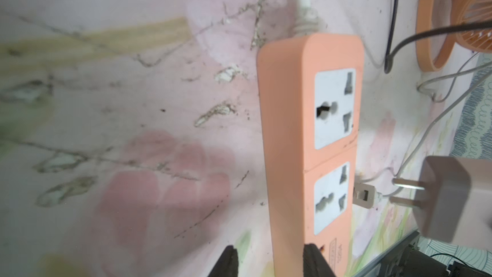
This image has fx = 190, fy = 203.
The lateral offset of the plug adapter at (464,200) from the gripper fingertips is 9 cm right.
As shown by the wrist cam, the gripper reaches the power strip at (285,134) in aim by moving up.
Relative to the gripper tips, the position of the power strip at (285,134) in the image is higher.
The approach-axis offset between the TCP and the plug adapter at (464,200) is 1 cm.
